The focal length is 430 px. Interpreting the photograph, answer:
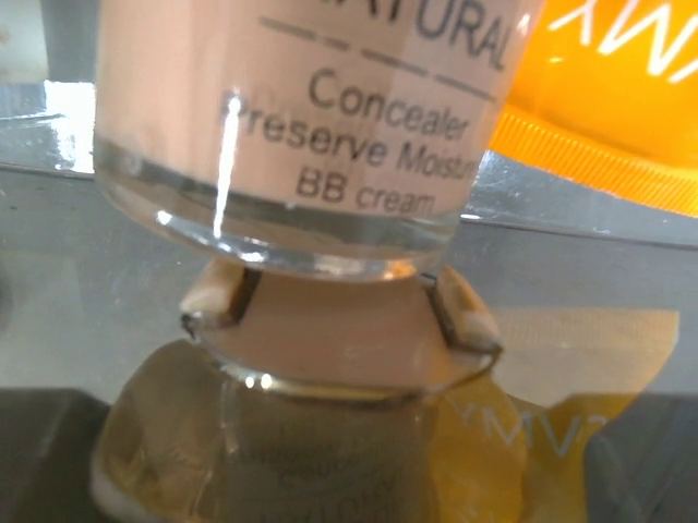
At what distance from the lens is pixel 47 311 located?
0.151 metres

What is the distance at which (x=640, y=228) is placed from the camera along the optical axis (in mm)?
144

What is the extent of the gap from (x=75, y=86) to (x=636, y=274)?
0.637 ft

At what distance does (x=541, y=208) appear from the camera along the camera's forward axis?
14.1cm

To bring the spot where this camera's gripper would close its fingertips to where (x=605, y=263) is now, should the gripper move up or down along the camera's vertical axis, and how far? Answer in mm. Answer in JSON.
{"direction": "up", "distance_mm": 21}

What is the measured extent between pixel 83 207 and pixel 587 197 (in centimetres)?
16.7

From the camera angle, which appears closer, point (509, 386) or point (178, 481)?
point (178, 481)

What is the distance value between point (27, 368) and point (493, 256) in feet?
0.576

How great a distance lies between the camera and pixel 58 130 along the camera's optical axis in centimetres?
13.1

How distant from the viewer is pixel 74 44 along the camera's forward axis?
0.124 metres

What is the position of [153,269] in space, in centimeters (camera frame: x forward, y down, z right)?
(14.7, 0.2, -6.8)

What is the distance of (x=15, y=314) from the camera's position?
0.151 metres

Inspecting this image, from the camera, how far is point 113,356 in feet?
0.518

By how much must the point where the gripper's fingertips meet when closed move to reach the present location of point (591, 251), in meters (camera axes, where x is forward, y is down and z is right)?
(-0.002, -0.025, 0.088)

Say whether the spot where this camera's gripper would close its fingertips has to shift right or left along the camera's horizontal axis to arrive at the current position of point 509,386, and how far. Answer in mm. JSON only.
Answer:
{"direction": "right", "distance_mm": 66}

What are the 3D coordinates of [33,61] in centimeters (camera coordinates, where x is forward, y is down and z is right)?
(12.5, -6.0, -9.4)

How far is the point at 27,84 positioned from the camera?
0.417 ft

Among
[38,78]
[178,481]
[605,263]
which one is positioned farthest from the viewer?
[605,263]

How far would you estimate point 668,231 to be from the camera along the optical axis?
0.474 feet

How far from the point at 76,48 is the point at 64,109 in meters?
0.018

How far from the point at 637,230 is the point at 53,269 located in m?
0.201

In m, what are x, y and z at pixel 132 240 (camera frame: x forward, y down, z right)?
(0.144, -0.008, -0.073)

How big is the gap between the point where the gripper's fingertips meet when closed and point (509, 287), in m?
0.062

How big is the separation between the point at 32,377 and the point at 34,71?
109mm

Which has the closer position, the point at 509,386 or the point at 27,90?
the point at 27,90

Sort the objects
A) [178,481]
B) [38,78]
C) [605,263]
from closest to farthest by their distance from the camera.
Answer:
[178,481] < [38,78] < [605,263]

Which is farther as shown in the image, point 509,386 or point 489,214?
point 509,386
